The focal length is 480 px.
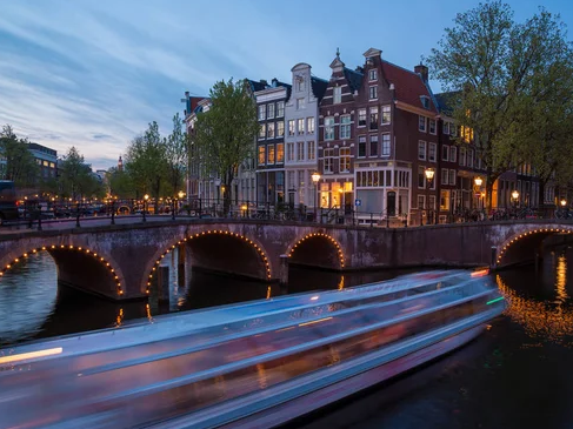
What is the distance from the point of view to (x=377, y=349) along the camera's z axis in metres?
13.9

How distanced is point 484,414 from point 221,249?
76.8ft

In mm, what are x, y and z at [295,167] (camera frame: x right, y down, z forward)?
(1032, -5056, 51402)

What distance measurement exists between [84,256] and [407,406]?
62.5ft

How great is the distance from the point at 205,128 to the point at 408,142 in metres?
19.1

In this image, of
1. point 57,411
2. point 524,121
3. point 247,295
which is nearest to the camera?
point 57,411

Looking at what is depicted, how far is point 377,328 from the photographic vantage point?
1388 centimetres

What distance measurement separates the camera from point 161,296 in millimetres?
24712

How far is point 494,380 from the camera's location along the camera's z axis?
14.7 meters

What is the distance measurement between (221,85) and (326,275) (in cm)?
2063

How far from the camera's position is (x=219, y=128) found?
141 ft

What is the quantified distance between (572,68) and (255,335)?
37174mm

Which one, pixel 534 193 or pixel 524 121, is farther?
pixel 534 193

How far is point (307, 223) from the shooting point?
105 feet

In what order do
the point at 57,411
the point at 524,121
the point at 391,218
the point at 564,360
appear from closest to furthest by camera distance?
the point at 57,411 < the point at 564,360 < the point at 524,121 < the point at 391,218

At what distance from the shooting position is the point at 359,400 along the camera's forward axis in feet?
43.2

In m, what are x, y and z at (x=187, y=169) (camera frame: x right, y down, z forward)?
(-13.30, -6.04, 65.32)

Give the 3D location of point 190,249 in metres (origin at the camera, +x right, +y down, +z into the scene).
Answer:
(-7.31, 2.68, 36.80)

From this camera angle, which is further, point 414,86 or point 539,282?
point 414,86

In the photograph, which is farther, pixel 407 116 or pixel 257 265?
pixel 407 116

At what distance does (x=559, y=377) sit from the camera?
14.8 meters

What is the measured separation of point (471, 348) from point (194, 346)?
11638 mm

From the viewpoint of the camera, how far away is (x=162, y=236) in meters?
25.6
